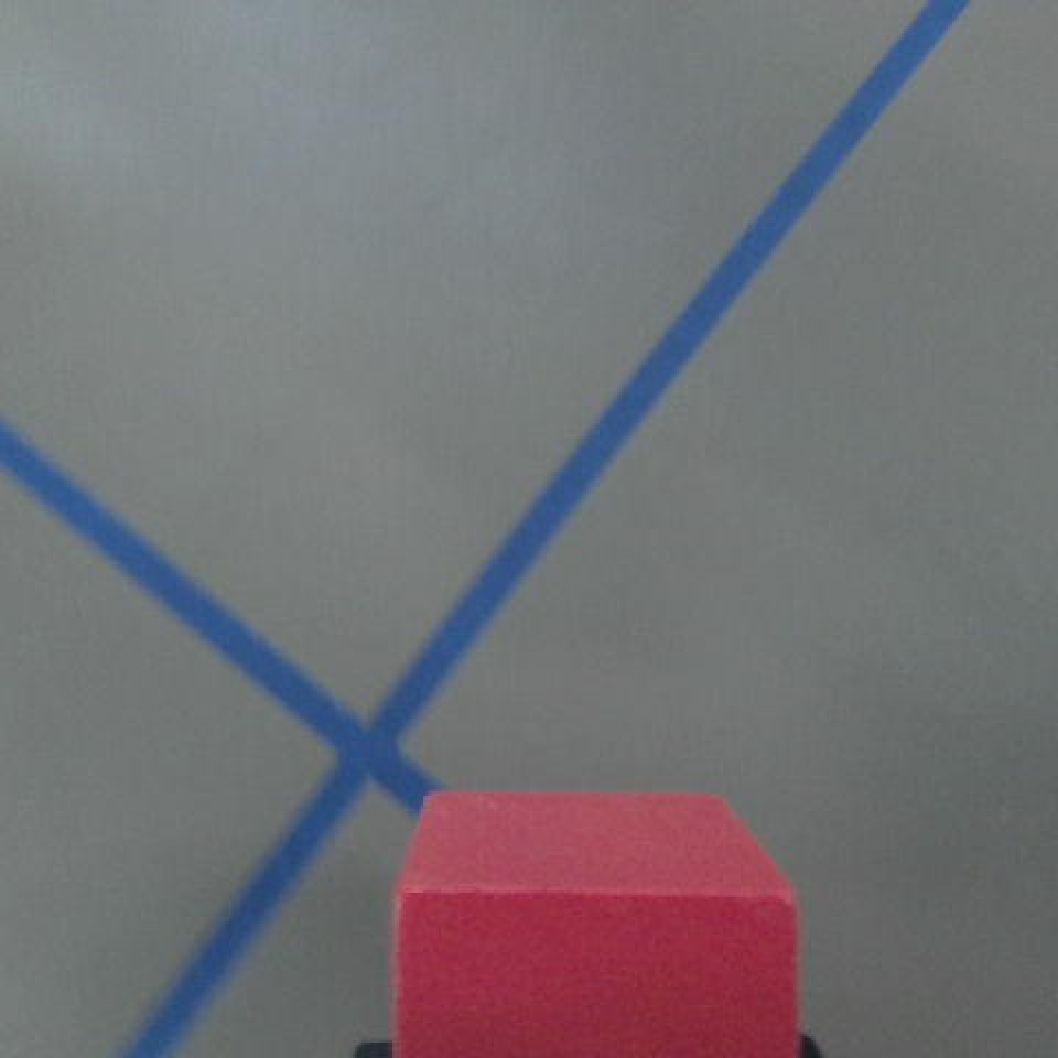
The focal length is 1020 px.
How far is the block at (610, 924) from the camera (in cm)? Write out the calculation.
Real size: about 4.9 cm
Endpoints: (397, 924), (796, 924)
Apparent size = 796 - 397 = 399 px
Distance from the camera = focal length * real size / apparent size = 1020 * 4.9 / 399 = 12.5 cm
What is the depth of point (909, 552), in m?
0.27
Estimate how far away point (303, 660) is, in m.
0.26
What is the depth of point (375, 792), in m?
0.26
